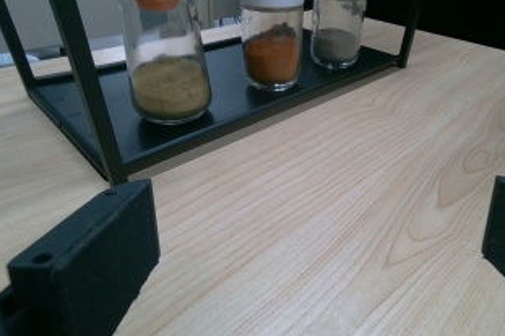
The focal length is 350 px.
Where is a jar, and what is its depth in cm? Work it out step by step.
Location: (164, 46)
Endpoints: (126, 53), (200, 41)
Span in pixels = sqrt((200 - 126)**2 + (53 - 41)**2) = 75 px
True span ~ 6.0 cm
Distance = focal length * true span / span in pixels = 350 * 6.0 / 75 = 28.0 cm
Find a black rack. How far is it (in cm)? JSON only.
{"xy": [83, 98], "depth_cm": 21.7}
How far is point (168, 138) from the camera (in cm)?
30.6
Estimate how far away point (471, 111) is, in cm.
39.6
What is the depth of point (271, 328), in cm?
17.6
